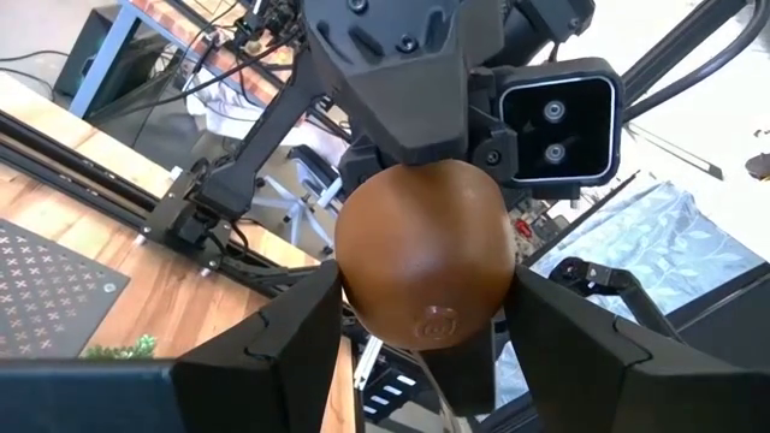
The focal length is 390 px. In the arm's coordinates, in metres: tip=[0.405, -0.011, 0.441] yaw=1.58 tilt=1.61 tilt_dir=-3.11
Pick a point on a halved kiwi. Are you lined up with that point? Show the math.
Halved kiwi: pixel (424, 260)
Where the gripper would land if lowered straight down: (423, 288)
Offset right in the picture ≈ -0.011 m
Offset up in the picture ≈ -0.016 m (as if seen from straight overhead; perspective puts the point's pixel above the landing spot)
Picture right, in the arm's axes = (cos(yaw), sin(yaw)) = (cos(1.58), sin(1.58)) = (-0.009, 1.000)
Picture up, in the arm's axes = (-sin(yaw), cos(yaw)) = (-1.000, -0.009)
Move = offset right × picture right + offset up × picture up = -0.011 × (-0.009, 1.000) + (-0.016) × (-1.000, -0.009) = (0.016, -0.011) m
Goal = tip + move = (0.405, -0.011) + (0.016, -0.011) = (0.421, -0.022) m
Distance to move = √(0.016² + (-0.011)²) = 0.019 m
Lined up (within 0.02 m)? 0.019 < 0.02, so yes
